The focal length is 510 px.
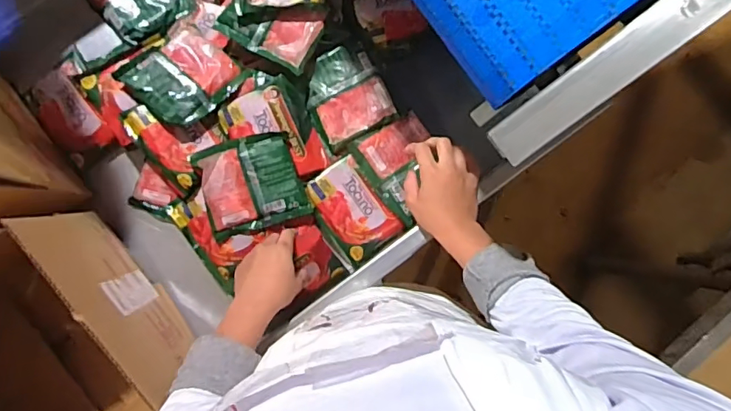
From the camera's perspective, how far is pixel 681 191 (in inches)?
59.74

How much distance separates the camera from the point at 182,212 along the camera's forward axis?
2.517 feet

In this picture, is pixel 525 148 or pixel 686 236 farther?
pixel 686 236

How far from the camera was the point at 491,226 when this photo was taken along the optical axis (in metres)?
1.550

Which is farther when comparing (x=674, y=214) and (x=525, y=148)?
(x=674, y=214)

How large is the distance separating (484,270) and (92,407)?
0.602 metres

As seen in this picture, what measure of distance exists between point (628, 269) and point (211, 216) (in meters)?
1.357

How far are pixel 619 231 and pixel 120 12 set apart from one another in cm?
147.9

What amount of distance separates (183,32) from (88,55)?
15.3 centimetres

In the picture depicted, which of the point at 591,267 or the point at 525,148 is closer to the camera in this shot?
the point at 525,148

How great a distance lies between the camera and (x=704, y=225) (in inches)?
59.30

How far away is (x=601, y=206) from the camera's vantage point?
5.291ft

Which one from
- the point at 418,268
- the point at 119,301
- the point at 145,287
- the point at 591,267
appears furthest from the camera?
the point at 591,267

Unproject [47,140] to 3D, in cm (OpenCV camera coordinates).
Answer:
(-46.7, -9.5, 74.3)

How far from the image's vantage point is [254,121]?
751 millimetres

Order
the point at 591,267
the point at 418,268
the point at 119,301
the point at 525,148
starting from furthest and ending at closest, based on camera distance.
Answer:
1. the point at 591,267
2. the point at 418,268
3. the point at 119,301
4. the point at 525,148

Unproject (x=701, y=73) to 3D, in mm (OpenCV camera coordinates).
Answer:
(1062, -416, 1597)

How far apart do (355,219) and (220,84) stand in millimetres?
286

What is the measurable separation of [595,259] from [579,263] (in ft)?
0.165

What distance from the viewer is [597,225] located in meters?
1.622

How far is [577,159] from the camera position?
1.583 meters

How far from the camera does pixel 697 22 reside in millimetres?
404

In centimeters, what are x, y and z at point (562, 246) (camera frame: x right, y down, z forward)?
(62.6, 13.0, 160.7)
